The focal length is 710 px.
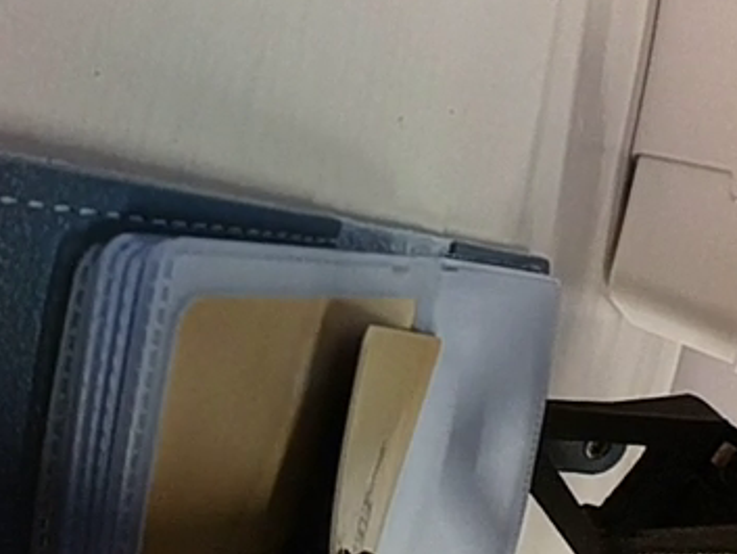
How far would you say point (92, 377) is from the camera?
66 mm

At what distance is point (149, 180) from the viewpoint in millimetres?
74

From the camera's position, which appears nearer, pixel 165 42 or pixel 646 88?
pixel 165 42

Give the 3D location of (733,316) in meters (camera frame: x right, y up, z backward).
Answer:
(0.134, -0.016, -0.239)

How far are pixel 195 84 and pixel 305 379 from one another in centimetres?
4.1

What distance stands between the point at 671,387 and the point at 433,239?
0.691 meters

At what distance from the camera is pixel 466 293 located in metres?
0.137

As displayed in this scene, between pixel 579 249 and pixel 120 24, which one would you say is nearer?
pixel 120 24

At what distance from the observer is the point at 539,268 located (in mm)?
192

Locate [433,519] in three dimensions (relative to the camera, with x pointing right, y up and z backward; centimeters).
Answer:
(1.4, -5.1, -14.5)

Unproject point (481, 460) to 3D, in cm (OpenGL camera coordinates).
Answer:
(2.6, -4.2, -15.7)

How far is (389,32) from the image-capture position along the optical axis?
108 millimetres

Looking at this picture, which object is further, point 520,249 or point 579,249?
point 579,249

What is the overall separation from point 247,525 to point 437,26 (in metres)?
0.088

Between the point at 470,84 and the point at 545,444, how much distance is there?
0.374ft

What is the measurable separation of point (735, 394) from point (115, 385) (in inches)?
30.64

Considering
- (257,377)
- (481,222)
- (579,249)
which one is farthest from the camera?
(579,249)

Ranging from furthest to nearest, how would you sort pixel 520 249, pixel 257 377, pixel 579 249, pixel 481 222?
pixel 579 249
pixel 520 249
pixel 481 222
pixel 257 377

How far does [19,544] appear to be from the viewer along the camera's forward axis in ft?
0.216

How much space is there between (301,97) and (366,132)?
0.018 m

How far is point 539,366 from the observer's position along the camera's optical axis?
17.2 centimetres

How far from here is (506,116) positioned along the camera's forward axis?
0.154 meters

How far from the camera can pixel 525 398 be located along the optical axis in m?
0.168
